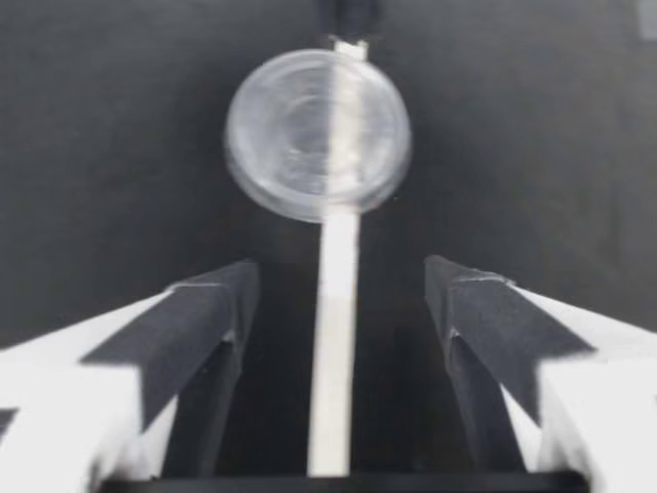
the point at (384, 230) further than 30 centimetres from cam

Nope

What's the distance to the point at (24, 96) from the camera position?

19.9 centimetres

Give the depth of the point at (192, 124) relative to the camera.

19.8 centimetres

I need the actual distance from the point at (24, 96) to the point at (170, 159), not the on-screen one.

5.0 centimetres

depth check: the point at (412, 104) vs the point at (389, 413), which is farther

The point at (412, 104)

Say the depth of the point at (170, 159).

19.4 centimetres

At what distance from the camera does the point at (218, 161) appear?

19.5 centimetres

